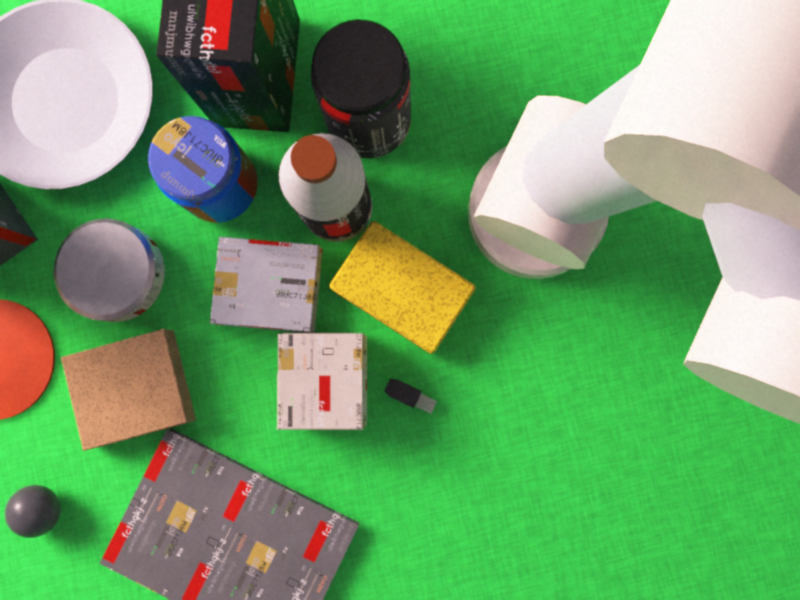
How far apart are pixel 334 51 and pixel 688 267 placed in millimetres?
350

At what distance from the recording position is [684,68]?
0.320 m

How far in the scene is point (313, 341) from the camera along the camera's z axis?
667mm

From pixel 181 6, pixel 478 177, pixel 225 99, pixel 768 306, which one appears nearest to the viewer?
pixel 768 306

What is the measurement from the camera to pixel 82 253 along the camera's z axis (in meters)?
0.700

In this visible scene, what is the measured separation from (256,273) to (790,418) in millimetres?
429

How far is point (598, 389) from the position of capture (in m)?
0.718

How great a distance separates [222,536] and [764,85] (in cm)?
55.5

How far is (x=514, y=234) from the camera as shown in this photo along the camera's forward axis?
610mm

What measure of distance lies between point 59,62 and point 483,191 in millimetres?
391

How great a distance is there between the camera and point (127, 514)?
70.4cm

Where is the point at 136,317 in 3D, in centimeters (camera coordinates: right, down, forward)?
(-22.7, 1.5, 73.0)

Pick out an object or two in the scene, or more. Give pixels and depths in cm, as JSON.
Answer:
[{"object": "plug", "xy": [409, 395], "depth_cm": 70.7}, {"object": "jar", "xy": [363, 86], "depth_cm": 60.6}]

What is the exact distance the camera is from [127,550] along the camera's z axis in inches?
27.62

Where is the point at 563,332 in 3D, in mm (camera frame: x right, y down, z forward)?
(140, 28, 722)

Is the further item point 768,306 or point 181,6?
point 181,6

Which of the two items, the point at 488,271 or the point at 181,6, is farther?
the point at 488,271

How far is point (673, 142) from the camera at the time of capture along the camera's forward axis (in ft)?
1.039
